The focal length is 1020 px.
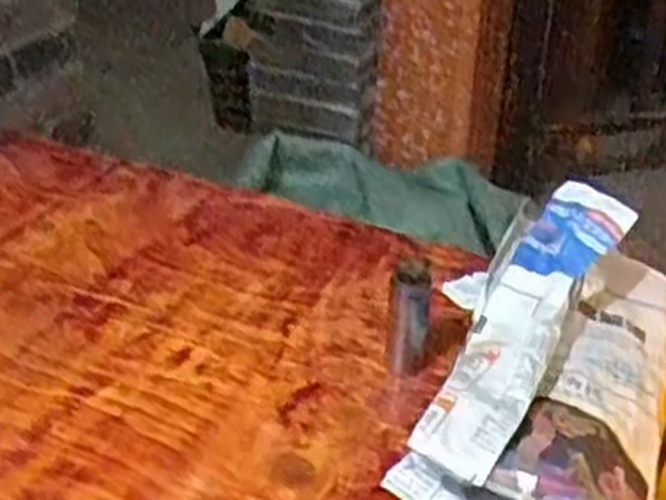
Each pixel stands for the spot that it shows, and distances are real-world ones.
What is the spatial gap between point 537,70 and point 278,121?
561mm

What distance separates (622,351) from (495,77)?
1.445 metres

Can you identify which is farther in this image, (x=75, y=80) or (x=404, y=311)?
(x=75, y=80)

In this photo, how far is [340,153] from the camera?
1313 mm

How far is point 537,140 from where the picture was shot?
88.73 inches

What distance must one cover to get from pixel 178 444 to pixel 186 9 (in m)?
1.703

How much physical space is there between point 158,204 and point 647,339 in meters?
0.391

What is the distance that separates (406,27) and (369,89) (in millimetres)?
145

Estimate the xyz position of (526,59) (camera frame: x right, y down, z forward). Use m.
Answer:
(0.392, -0.385, 2.028)

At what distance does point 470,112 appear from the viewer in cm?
198.9

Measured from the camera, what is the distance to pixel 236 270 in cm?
74.1

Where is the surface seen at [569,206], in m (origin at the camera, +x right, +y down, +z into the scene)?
(0.151, -0.028, 0.641)

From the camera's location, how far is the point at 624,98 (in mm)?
2189

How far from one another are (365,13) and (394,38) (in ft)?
0.230

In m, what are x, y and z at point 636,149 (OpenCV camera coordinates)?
(0.712, -0.235, 2.337)

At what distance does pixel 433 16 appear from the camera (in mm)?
1874

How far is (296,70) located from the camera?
2.013m

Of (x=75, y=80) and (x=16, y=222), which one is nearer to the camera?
(x=16, y=222)

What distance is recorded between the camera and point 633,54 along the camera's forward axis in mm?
2113

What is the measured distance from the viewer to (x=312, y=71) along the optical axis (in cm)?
199.2

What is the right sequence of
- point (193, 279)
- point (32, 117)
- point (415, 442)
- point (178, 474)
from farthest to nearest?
point (32, 117), point (193, 279), point (178, 474), point (415, 442)

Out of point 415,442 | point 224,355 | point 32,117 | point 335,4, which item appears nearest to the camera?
point 415,442
